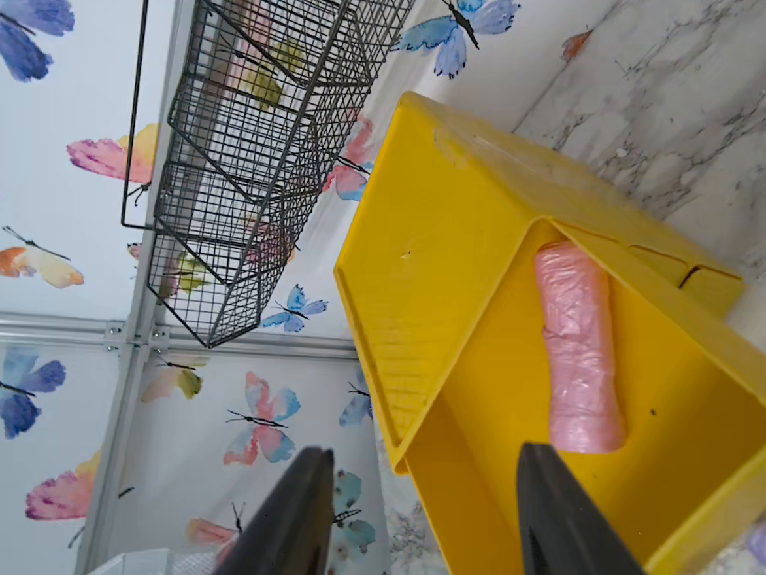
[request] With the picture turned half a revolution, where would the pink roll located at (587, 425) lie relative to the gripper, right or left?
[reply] Left
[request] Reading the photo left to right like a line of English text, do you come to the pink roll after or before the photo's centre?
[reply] After
